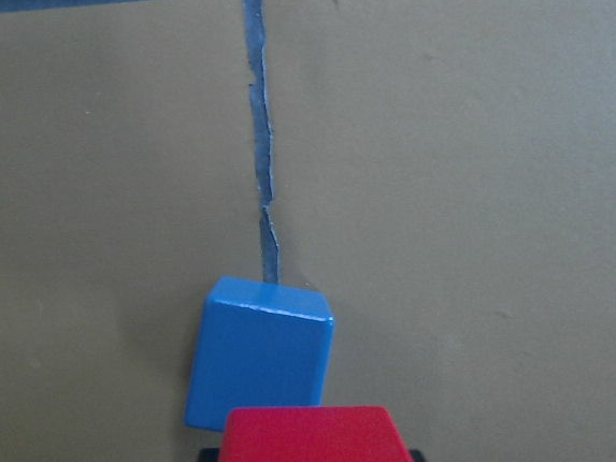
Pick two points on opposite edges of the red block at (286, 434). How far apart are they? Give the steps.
True size ≈ 4.9 cm
Opposite edges: (225, 434), (399, 434)
Size in pixels = 399 - 225 = 174 px
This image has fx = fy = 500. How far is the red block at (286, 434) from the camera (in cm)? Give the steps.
Depth = focal length × true size / size in pixels = 500 × 4.9 / 174 = 14.1 cm
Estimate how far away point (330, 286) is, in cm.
23.4
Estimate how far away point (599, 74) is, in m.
0.232
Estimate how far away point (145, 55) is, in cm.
23.0
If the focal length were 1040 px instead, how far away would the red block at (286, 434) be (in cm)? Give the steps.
Depth = focal length × true size / size in pixels = 1040 × 4.9 / 174 = 29.3 cm
